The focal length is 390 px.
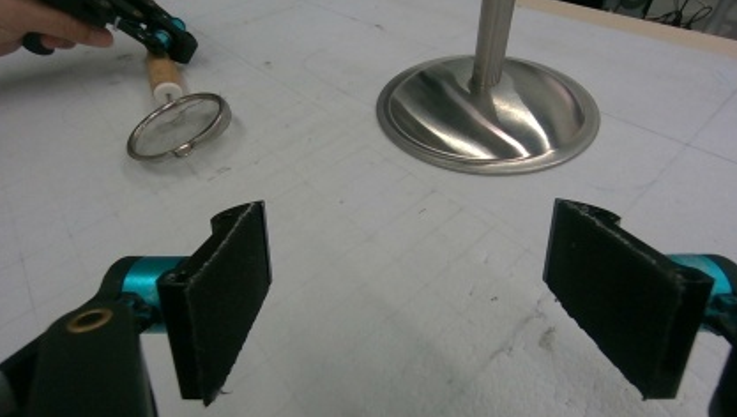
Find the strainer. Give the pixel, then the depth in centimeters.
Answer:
(182, 126), 28.2 centimeters

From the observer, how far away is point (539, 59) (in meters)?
0.31

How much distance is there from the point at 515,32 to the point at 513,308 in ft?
0.93

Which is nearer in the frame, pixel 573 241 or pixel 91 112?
pixel 573 241

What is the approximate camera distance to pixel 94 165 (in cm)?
25.7

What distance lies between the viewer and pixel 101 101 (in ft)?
1.04

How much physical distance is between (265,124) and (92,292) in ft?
0.49

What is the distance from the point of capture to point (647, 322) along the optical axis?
71 mm

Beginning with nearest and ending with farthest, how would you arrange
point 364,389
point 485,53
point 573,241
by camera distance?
point 573,241
point 364,389
point 485,53

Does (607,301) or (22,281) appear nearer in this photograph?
(607,301)

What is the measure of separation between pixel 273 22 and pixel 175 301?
417 millimetres

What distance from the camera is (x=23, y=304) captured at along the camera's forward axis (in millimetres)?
182

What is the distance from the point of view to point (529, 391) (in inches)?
5.41

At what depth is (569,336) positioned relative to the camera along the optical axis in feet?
0.49

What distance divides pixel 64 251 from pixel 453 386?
208mm

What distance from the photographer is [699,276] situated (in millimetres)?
65

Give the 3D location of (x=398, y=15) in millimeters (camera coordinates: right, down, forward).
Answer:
(31, -202, 399)

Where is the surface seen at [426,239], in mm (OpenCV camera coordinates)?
(29, 15, 189)
